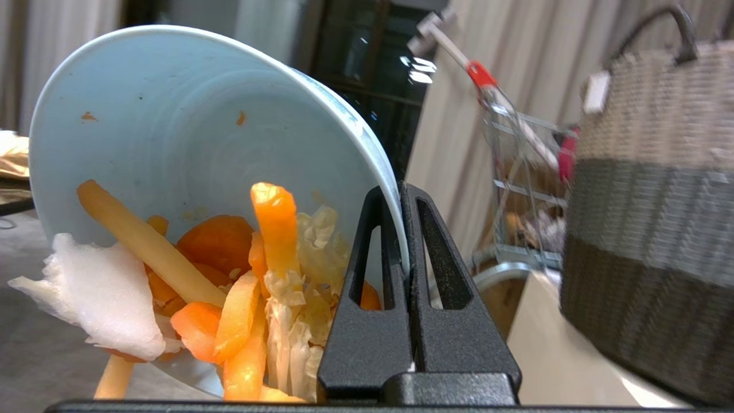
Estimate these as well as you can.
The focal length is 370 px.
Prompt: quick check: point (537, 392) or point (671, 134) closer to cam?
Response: point (671, 134)

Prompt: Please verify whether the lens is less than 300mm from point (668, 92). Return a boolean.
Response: False

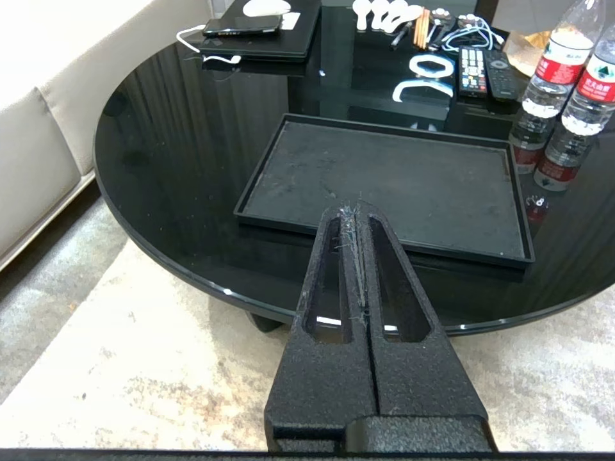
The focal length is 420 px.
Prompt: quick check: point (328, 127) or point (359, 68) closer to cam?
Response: point (328, 127)

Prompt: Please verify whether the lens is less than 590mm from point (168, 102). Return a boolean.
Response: False

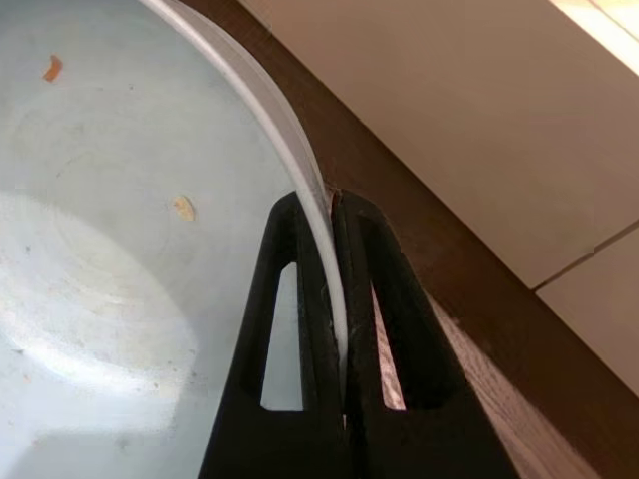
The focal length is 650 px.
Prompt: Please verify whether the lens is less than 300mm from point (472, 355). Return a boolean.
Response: False

